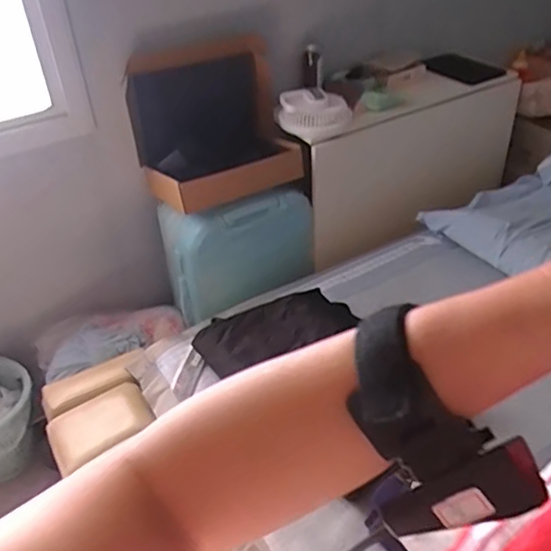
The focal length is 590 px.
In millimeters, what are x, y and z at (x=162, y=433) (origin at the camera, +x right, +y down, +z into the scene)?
(-54, 76, 282)

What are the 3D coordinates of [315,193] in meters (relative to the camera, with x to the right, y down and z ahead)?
(0.111, -0.230, 1.652)

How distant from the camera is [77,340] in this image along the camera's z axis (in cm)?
167.2

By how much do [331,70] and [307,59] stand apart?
120 mm

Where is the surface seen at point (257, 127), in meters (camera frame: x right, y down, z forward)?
(-0.053, -0.431, 1.708)

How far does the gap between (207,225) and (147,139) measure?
298mm

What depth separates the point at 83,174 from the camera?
1.667m

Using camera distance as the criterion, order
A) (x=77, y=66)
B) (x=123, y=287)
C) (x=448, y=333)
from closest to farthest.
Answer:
1. (x=448, y=333)
2. (x=77, y=66)
3. (x=123, y=287)

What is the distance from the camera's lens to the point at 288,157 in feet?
5.097

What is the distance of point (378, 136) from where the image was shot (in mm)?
1615

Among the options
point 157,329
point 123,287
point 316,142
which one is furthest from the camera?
point 123,287

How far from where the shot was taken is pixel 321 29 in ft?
5.537

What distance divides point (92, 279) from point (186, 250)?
0.515 meters

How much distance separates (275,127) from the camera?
68.20 inches

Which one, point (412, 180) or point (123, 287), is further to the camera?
point (123, 287)

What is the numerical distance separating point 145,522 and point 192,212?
1281 mm

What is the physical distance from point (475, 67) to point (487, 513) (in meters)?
1.824

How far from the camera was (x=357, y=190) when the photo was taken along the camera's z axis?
168.4 cm

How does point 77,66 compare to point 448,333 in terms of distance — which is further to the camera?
point 77,66

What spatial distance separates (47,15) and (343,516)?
4.031 feet

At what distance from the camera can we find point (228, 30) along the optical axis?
1576mm

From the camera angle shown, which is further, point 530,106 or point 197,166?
point 530,106

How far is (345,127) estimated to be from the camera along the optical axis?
1.588m
